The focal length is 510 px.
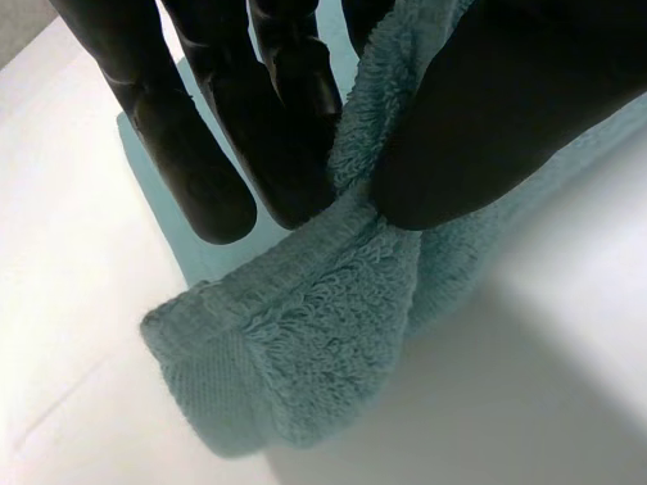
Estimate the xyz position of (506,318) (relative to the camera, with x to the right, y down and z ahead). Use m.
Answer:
(0.069, 0.029, 0.185)

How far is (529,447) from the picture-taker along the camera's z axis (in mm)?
163

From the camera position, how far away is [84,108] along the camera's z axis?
46.9 cm

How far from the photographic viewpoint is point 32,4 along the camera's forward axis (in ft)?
2.055

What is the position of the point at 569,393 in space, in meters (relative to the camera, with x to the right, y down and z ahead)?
(0.083, 0.051, 0.165)

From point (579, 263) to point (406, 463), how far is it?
0.097 meters

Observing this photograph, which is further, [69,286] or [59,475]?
[69,286]

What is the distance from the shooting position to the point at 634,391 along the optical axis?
0.515 feet

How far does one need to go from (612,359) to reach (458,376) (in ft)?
0.173

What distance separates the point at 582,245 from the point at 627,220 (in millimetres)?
19

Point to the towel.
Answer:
(290, 348)

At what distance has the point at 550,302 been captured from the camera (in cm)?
18.1

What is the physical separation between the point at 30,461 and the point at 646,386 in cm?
28.9

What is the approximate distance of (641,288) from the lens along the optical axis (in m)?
0.169

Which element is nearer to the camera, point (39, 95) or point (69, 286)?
point (69, 286)

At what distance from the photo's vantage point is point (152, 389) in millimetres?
256

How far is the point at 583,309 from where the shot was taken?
17.4cm

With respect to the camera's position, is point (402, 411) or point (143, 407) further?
point (143, 407)
